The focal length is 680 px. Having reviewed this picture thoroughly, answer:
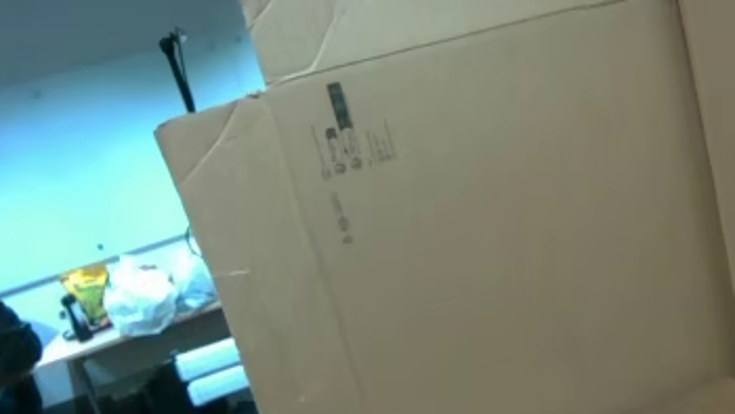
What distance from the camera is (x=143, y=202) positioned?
4.599m

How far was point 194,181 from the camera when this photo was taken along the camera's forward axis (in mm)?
1021

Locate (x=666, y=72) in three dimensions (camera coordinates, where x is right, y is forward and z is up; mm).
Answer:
(502, 1093, 226)

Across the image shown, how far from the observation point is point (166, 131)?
1.008 m

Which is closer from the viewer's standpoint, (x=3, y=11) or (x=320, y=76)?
(x=320, y=76)

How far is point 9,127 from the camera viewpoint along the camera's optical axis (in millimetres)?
4396

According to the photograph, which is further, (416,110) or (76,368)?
(76,368)

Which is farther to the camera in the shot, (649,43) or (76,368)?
(76,368)

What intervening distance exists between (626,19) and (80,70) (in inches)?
157.12

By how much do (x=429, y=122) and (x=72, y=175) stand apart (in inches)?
154.42

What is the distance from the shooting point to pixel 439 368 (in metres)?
1.074

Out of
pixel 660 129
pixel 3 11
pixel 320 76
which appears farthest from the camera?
pixel 3 11

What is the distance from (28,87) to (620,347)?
417.8cm

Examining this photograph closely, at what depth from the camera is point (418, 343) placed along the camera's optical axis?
3.510 ft

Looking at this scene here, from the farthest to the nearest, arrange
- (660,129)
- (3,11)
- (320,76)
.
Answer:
(3,11)
(660,129)
(320,76)

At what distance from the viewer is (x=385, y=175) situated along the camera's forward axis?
105.3cm

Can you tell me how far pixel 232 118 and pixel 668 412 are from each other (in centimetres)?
85.4

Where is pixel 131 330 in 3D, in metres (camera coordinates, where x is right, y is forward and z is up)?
(-1.531, 4.729, -0.825)

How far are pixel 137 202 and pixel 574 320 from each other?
12.883 ft

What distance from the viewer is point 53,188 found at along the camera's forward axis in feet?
14.734

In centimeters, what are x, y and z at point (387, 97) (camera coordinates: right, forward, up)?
(3.5, 104.6, 16.4)

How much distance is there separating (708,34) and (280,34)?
24.66 inches

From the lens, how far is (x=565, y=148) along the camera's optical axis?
1083 mm
